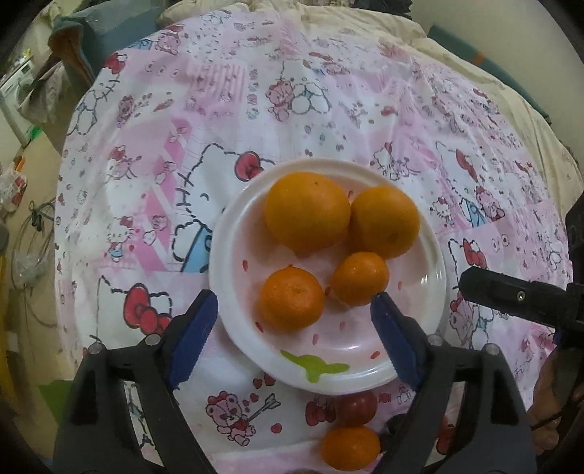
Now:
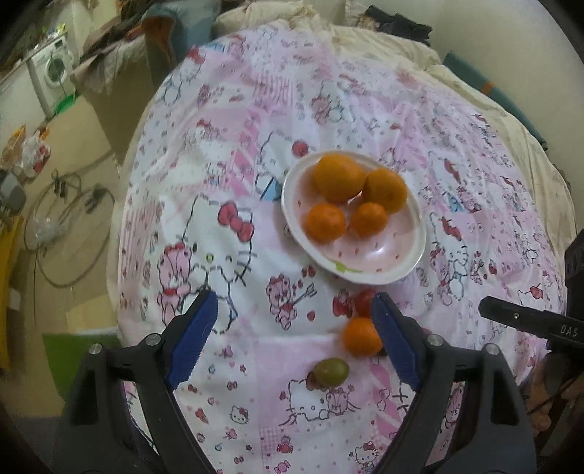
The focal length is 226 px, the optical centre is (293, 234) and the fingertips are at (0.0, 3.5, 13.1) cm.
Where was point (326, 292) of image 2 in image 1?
[294, 401]
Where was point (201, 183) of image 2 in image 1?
[102, 256]
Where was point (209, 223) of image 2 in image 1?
[115, 322]
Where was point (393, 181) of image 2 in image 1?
[397, 209]
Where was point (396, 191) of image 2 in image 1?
[403, 225]
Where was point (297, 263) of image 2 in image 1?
[246, 370]
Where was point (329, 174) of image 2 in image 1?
[287, 216]
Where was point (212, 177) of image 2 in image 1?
[113, 245]
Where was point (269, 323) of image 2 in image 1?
[221, 439]
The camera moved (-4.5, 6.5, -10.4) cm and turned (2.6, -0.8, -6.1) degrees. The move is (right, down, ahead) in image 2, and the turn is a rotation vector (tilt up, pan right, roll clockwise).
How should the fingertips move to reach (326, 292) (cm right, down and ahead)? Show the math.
Same point in image 1: (294, 401)
Lens distortion: too large to triangulate
Depth ≈ 22.8 cm
Right of the camera ≈ 3.4 cm
Down from the camera ≈ 6.1 cm
Offset = (right, down, depth) - fingertips = (3.4, 6.1, 22.8) - (0.0, 3.5, 13.1) = (3.4, 2.6, 9.7) cm
If I closed now, would that point be between the fingertips? no
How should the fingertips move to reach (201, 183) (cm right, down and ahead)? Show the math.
Same point in image 1: (102, 256)
Lens distortion: too large to triangulate
Depth ≈ 23.3 cm
Right of the camera ≈ -10.3 cm
Down from the camera ≈ -5.7 cm
Offset = (right, down, depth) - fingertips = (-10.3, -5.7, 23.3) - (0.0, 3.5, 13.1) = (-10.3, -9.2, 10.2) cm
If I closed now, would that point be between the fingertips? no
